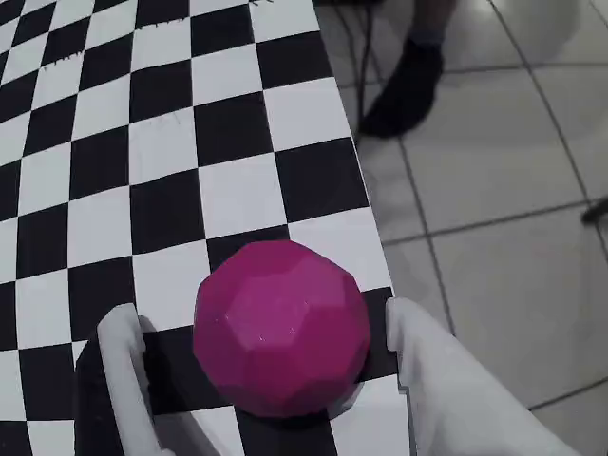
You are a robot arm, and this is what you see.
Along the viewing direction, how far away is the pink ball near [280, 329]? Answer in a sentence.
From the look of it, the pink ball near [280, 329] is 8.3 cm from the camera.
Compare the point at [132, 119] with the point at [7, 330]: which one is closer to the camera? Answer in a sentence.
Weighing the point at [132, 119] against the point at [7, 330] for camera distance, the nearer is the point at [7, 330].
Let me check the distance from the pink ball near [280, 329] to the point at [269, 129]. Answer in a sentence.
The pink ball near [280, 329] and the point at [269, 129] sit about 6.7 cm from each other.
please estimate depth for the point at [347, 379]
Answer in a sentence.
The camera sees the point at [347, 379] at a depth of 8.9 cm.
